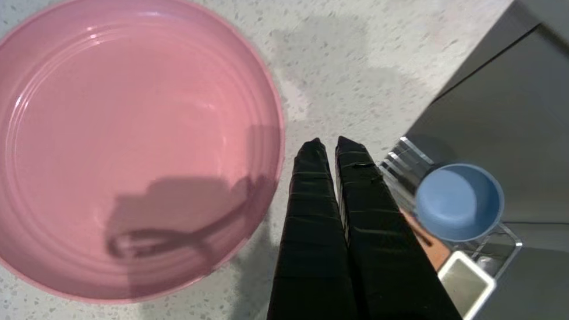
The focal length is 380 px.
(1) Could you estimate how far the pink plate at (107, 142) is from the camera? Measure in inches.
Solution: About 10.5 inches from the camera.
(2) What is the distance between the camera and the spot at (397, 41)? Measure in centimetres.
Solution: 28.4 centimetres.
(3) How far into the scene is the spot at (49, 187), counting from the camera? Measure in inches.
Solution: The spot at (49, 187) sits about 10.3 inches away.
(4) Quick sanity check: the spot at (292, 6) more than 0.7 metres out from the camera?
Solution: nope
